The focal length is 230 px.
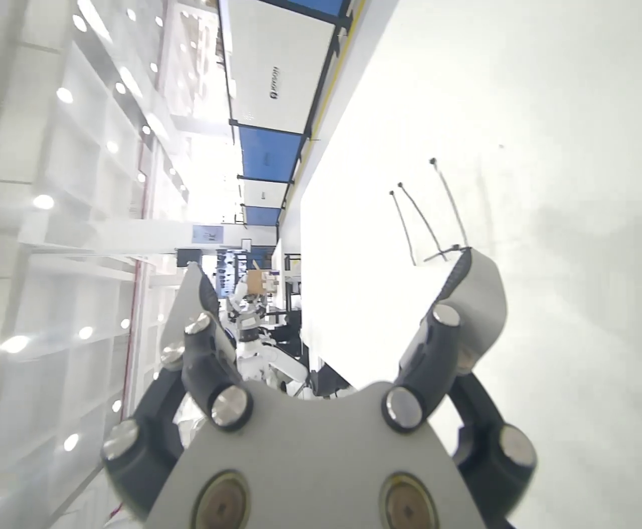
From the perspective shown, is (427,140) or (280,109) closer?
(427,140)

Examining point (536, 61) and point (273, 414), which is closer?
point (273, 414)

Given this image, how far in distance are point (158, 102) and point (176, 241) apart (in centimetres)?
241.1

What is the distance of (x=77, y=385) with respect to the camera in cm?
319.6

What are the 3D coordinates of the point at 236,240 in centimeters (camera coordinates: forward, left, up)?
(418.9, 188.6, 13.9)

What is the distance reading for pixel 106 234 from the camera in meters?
3.25

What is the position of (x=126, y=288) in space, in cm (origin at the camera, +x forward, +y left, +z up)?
(404.2, 380.8, -72.6)

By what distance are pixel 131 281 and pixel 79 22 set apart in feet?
12.41

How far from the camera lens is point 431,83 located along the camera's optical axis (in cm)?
24.8

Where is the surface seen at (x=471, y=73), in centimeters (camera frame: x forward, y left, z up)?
(20.0, -12.0, 15.6)

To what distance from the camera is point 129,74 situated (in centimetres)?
328.6

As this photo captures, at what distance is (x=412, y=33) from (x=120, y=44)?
4936 mm

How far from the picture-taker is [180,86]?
4.13 metres

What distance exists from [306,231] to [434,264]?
0.65 m

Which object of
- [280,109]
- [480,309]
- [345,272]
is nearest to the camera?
[480,309]

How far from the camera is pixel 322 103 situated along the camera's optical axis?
2.51 meters

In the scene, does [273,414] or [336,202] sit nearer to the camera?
[273,414]

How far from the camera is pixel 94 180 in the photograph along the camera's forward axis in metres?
3.27

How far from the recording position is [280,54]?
2048 millimetres

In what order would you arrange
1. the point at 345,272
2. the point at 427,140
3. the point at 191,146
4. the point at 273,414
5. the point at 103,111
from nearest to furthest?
the point at 273,414, the point at 427,140, the point at 345,272, the point at 103,111, the point at 191,146

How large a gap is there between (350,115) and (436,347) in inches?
20.48

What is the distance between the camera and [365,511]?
0.04 metres
